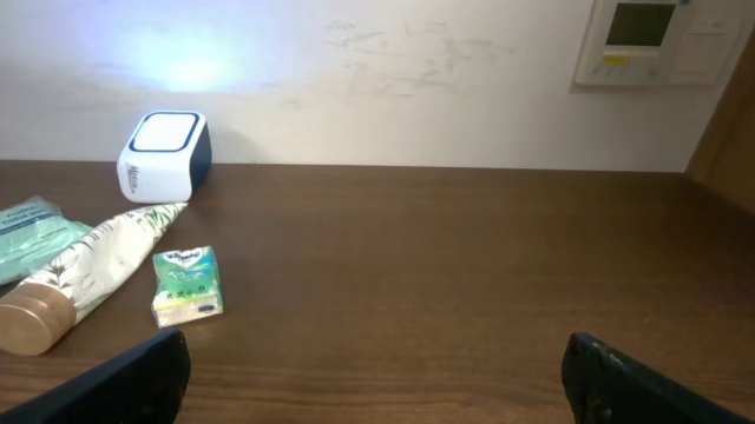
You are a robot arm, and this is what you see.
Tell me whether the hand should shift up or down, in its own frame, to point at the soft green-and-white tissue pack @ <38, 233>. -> down
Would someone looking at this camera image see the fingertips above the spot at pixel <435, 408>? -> yes
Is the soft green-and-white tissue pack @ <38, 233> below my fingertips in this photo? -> no
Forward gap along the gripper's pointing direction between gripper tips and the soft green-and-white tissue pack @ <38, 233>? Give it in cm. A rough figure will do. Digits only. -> 25
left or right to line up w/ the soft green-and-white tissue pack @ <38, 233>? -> left
